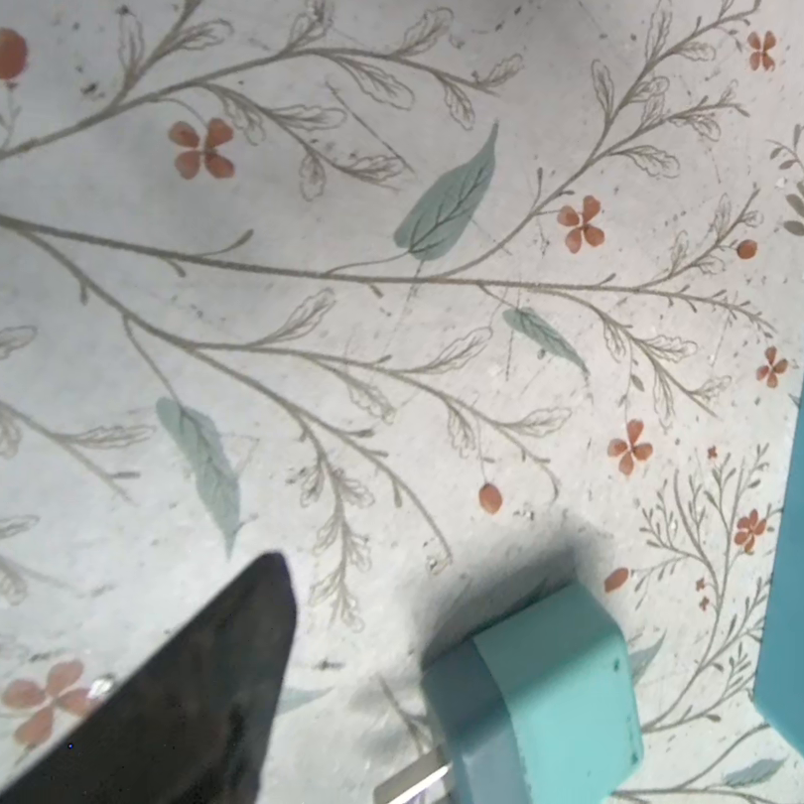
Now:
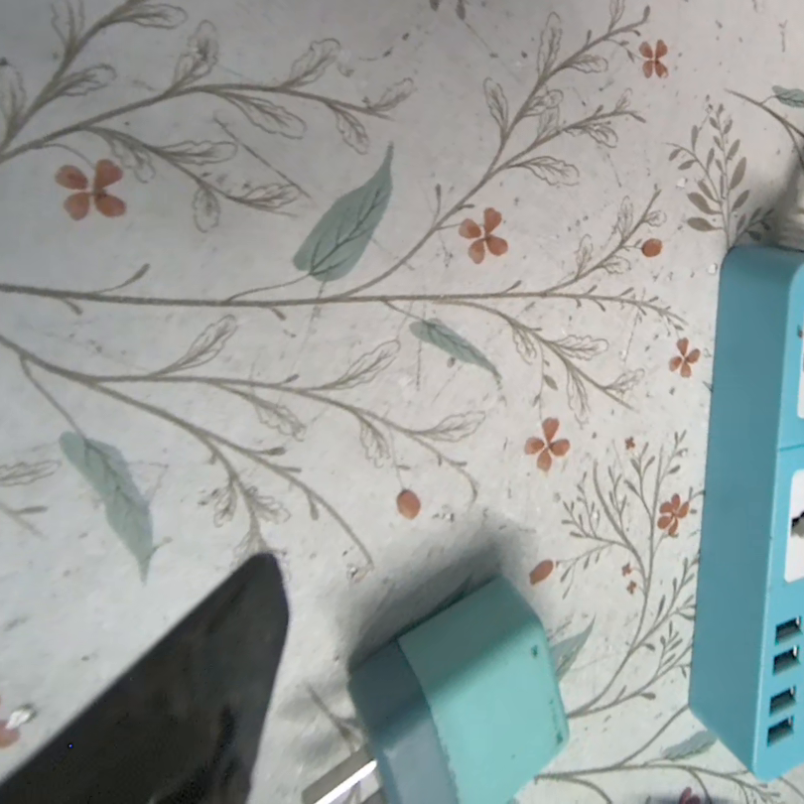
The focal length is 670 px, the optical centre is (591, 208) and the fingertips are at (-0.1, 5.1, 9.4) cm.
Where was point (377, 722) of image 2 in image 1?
[455, 724]
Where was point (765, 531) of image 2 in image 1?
out of view
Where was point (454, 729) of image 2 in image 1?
[533, 738]
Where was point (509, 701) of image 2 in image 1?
[587, 711]
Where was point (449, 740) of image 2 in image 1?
[527, 749]
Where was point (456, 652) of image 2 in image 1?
[539, 655]
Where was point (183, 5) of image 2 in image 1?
out of view
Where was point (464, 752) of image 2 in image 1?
[540, 763]
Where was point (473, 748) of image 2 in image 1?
[550, 760]
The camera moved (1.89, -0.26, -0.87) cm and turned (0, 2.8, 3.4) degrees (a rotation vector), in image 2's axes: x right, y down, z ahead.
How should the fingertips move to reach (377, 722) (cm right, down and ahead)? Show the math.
Same point in image 1: (455, 724)
Lens distortion: small
With the camera's turn undone = (455, 724) rotated by (0, -2.8, -3.4) degrees = (452, 737)
Disparity in x = 452 - 377 = 75 px
Pixels from centre = 452 - 591 = -139 px
Depth = (focal length * move right - pixels from centre * move ahead) / disparity = (670 * 1.89 - (-139) * (-0.87)) / 75 = (1266.3 - 120.93) / 75 = 1145.37 / 75 = 15.3 cm
Right of the camera ~ -4.9 cm
Down from the camera ~ 11.0 cm
From the fingertips = (right, down, depth) - fingertips = (-4.9, 11.0, 15.3) - (-0.1, 5.1, 9.4) = (-4.8, 5.9, 5.9) cm
If I closed now, would that point be between the fingertips? no
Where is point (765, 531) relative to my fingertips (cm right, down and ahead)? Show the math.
Same point in image 1: out of view, so can't triangulate
Estimated depth ~ 21.1 cm
Right of the camera ~ 5.5 cm
Down from the camera ~ 9.5 cm
From the fingertips = (right, down, depth) - fingertips = (5.5, 9.5, 21.1) - (-0.1, 5.1, 9.4) = (5.6, 4.4, 11.7) cm
If I closed now, would that point be between the fingertips? no
